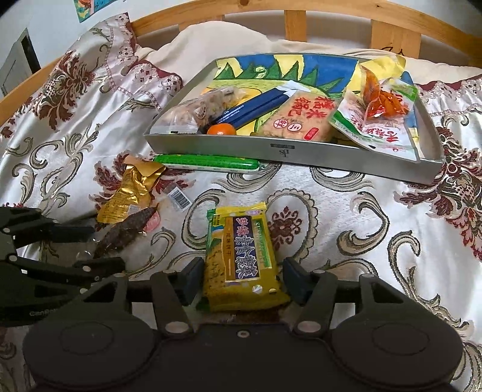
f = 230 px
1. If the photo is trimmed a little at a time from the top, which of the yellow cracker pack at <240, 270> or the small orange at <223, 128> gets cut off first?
The small orange.
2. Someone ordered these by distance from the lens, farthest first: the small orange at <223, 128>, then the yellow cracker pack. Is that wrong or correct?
Correct.
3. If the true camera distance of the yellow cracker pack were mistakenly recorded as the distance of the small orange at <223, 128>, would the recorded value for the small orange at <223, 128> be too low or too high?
Too low.
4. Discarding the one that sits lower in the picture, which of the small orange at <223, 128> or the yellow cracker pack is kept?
The small orange.
